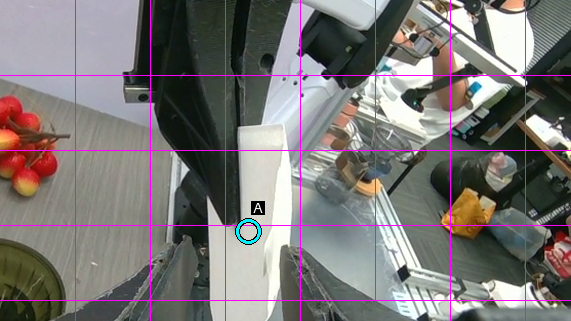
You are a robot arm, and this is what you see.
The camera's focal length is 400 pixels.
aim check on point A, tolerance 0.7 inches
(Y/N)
N
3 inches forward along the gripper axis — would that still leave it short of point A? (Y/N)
N
